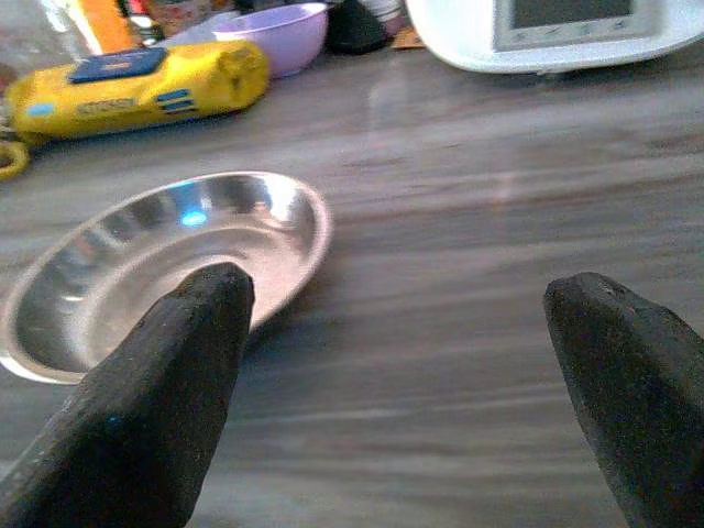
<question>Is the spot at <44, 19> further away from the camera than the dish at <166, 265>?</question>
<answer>yes</answer>
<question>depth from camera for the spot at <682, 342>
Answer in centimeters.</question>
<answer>6.8</answer>
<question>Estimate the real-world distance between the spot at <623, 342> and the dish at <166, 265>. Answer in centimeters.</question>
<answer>23.5</answer>
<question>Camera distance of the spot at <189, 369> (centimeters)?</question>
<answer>7.0</answer>
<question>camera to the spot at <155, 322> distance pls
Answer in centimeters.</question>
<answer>7.2</answer>
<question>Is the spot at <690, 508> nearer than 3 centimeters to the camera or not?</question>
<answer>no</answer>
